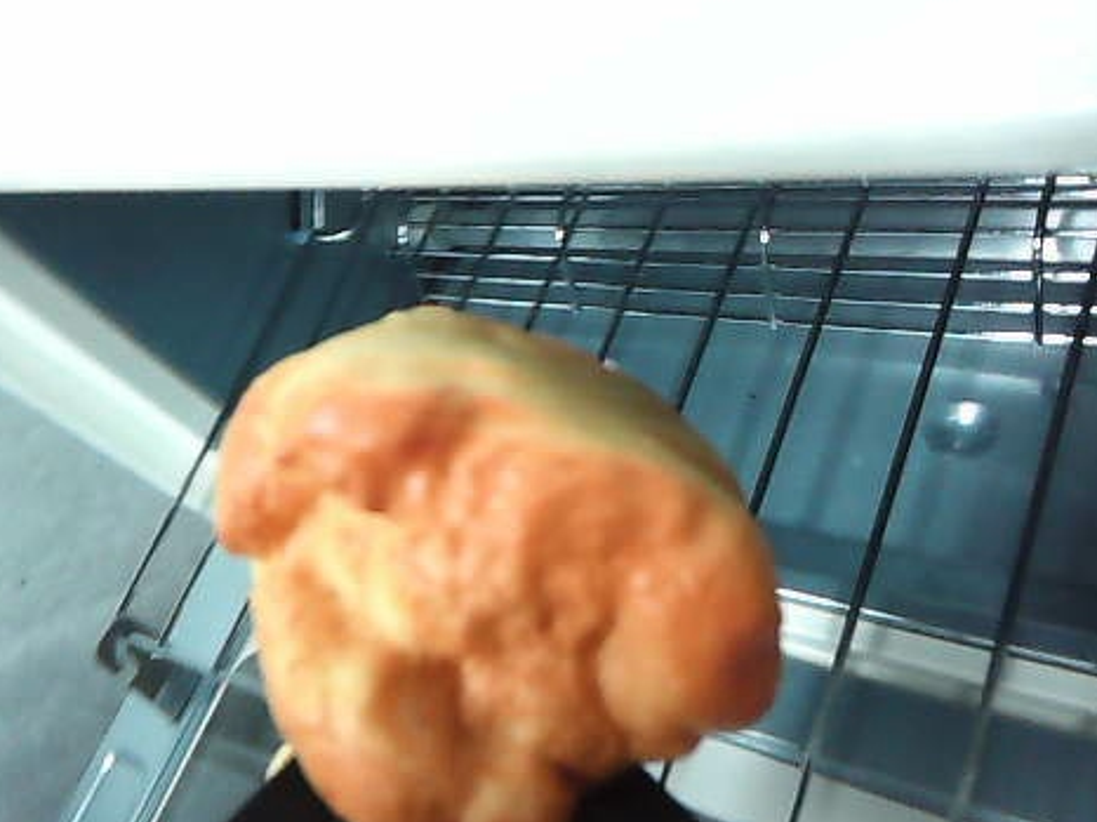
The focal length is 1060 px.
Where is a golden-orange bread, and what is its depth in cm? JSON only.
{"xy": [516, 575], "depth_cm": 8.0}
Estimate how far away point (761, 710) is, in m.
0.09
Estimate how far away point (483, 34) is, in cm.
10.9
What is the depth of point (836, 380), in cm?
28.4
